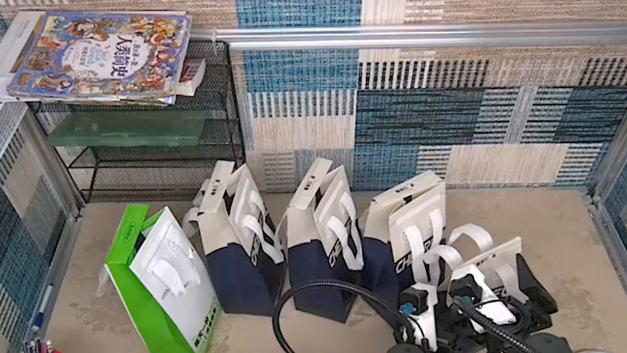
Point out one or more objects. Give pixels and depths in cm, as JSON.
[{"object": "green folder on shelf", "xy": [105, 128], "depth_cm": 100.3}, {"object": "black wire mesh shelf", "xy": [108, 151], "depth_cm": 115.9}]
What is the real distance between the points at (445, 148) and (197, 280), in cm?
62.2
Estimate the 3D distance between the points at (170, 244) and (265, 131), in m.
0.402
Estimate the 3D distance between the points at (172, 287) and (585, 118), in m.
0.894
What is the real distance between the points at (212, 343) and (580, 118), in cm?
86.5
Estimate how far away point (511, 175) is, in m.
1.256
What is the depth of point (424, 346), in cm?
71.9
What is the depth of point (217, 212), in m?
0.829
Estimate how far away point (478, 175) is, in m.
1.257
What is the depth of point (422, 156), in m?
1.210
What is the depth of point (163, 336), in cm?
92.9
